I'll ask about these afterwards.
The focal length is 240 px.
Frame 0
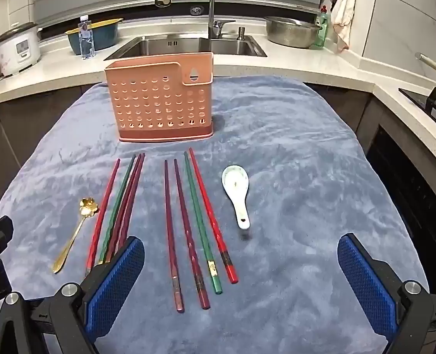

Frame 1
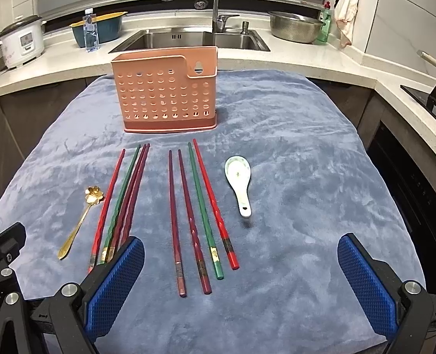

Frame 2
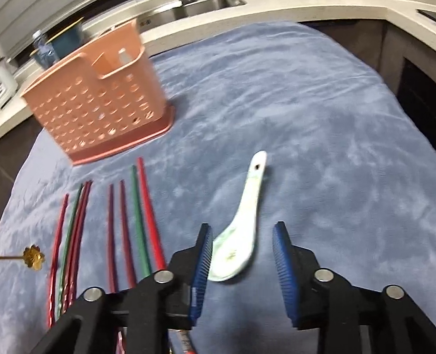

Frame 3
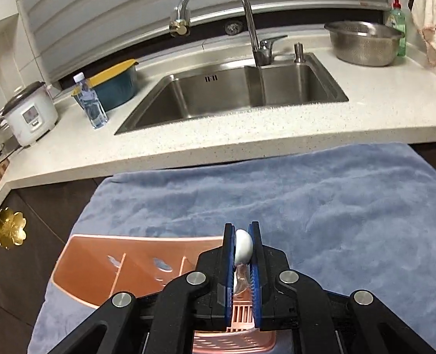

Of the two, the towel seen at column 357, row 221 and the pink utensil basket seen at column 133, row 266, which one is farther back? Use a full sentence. Of the towel seen at column 357, row 221 and the pink utensil basket seen at column 133, row 266, the more remote from the camera is the towel.
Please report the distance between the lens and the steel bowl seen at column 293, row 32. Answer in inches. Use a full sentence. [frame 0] The range from the camera to the steel bowl seen at column 293, row 32 is 33.0 in.
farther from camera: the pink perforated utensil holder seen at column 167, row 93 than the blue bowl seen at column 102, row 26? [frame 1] No
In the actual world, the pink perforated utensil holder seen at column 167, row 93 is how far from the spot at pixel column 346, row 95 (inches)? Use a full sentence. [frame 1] As the crow flies, the pink perforated utensil holder seen at column 167, row 93 to the spot at pixel column 346, row 95 is 25.8 in.
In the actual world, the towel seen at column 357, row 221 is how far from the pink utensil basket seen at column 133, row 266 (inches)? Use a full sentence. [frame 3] distance from the towel seen at column 357, row 221 to the pink utensil basket seen at column 133, row 266 is roughly 11.0 in
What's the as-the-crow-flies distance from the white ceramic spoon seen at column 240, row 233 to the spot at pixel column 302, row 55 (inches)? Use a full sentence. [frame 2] The distance of the white ceramic spoon seen at column 240, row 233 from the spot at pixel column 302, row 55 is about 12.8 in.
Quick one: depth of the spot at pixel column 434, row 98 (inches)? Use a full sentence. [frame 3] Measured from the camera, the spot at pixel column 434, row 98 is 14.8 in away.
